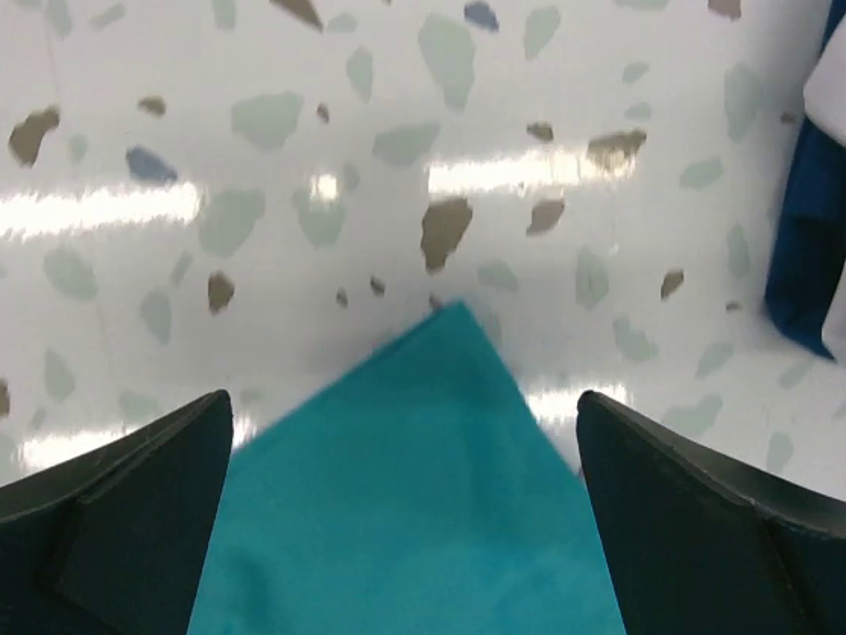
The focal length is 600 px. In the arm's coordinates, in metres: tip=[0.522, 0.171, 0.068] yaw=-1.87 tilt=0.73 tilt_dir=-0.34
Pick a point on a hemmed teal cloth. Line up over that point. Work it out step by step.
Hemmed teal cloth: pixel (404, 543)
Going straight down, the gripper lands at: (398, 368)
Offset right in the image ≈ 0.002 m
Offset up in the image ≈ -0.062 m
Image right, in the arm's axes = (cos(yaw), sin(yaw)) = (cos(-1.87), sin(-1.87)) = (-0.295, -0.956)
Image up, in the arm's axes = (-sin(yaw), cos(yaw)) = (0.956, -0.295)
Move = offset right × image right + offset up × image up = 0.002 × (-0.295, -0.956) + (-0.062) × (0.956, -0.295) = (-0.060, 0.016) m
New position = tip + move = (0.522, 0.171) + (-0.060, 0.016) = (0.462, 0.187) m
Length of the move = √((-0.060)² + 0.016²) = 0.062 m
Lined up before moving (within 0.02 m)? 0.062 ≥ 0.02, so no
